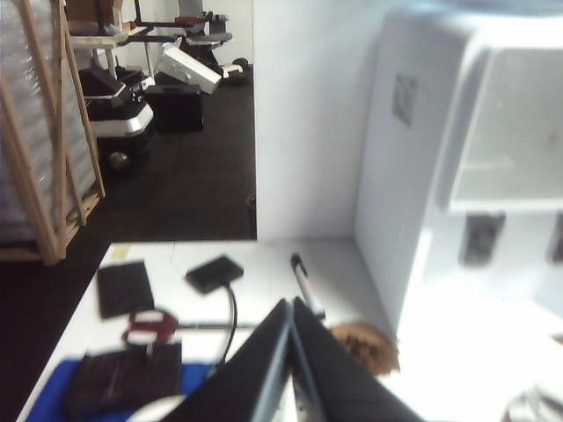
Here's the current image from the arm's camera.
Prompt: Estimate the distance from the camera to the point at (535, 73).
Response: 0.318 metres

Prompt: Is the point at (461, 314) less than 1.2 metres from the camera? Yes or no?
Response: Yes

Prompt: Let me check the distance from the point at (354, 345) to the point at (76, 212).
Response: 2.083 metres

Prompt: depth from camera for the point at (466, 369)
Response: 0.499 metres

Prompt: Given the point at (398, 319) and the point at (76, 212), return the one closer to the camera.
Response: The point at (398, 319)

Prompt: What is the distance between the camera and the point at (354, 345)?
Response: 0.528 metres

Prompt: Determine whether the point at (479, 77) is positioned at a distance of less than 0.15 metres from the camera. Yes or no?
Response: No

